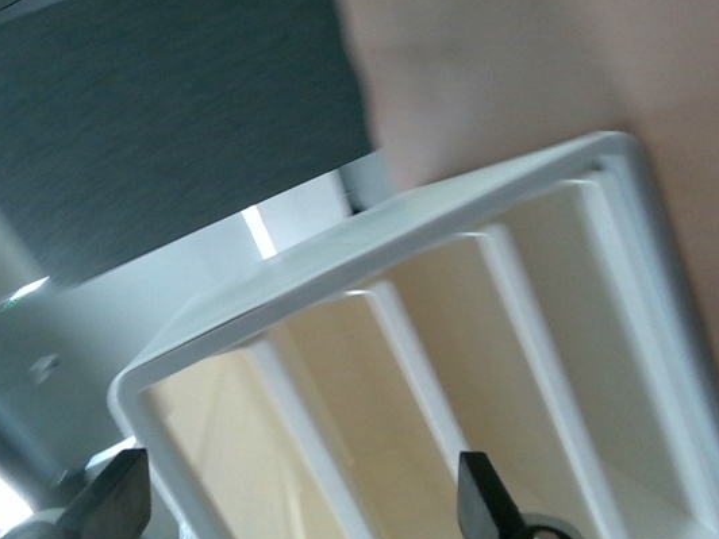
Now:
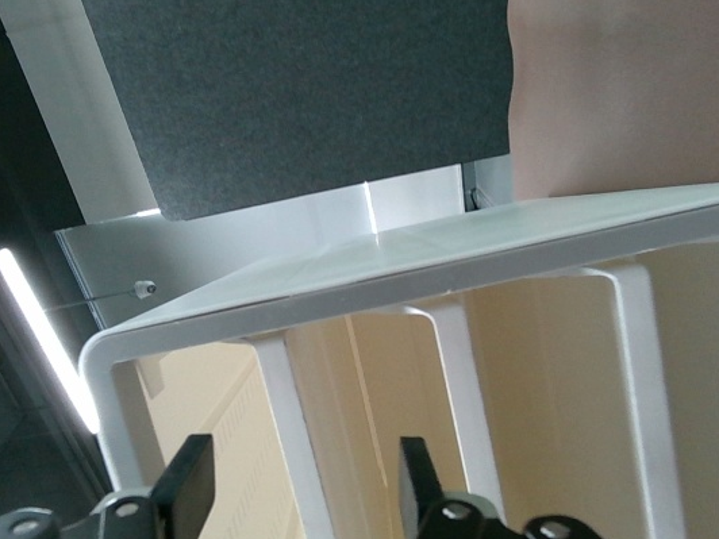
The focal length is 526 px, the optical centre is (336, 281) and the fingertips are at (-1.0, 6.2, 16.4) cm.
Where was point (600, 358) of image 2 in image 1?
[490, 297]
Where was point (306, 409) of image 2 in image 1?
[300, 391]
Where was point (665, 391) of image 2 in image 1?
[544, 318]
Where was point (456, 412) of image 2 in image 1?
[413, 370]
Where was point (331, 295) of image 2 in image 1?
[292, 296]
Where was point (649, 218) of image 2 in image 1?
[494, 187]
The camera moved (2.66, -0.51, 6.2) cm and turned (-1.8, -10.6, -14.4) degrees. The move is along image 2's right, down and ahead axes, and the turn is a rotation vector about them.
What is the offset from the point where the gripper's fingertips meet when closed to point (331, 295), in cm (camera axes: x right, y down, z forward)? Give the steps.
In image 1: (292, 296)
Lens distortion: small
Without the rotation = (292, 296) rotated by (1.8, 10.6, 14.4) degrees = (388, 280)
Shift in x = 388 - 331 = 57 px
Pixels from centre = 388 - 336 = 52 px
Depth = (focal length · move right - pixels from centre · move ahead) / shift = (526 · 2.66 - 52 · 6.2) / 57 = (1399.16 - 322.4) / 57 = 1076.76 / 57 = 18.9 cm
Right of the camera = (x - centre x) · depth / focal length = (331 - 336) · 18.9 / 526 = -0.2 cm
Down from the camera = (y - centre y) · depth / focal length = (295 - 281) · 18.9 / 526 = 0.5 cm
Offset = (right, down, depth) - fingertips = (-0.2, 0.5, 18.9) - (-1.0, 6.2, 16.4) = (0.8, -5.7, 2.5) cm
Between the fingers? no
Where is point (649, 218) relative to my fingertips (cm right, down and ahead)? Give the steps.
In image 1: (494, 187)
Lens distortion: small, but the shift is too small to rely on once the turn is undone
Estimated depth ≈ 17.6 cm
Right of the camera = (x - centre x) · depth / focal length = (649 - 336) · 17.6 / 526 = 10.5 cm
Down from the camera = (y - centre y) · depth / focal length = (218 - 281) · 17.6 / 526 = -2.1 cm
Offset = (right, down, depth) - fingertips = (10.5, -2.1, 17.6) - (-1.0, 6.2, 16.4) = (11.5, -8.3, 1.2) cm
Between the fingers? no
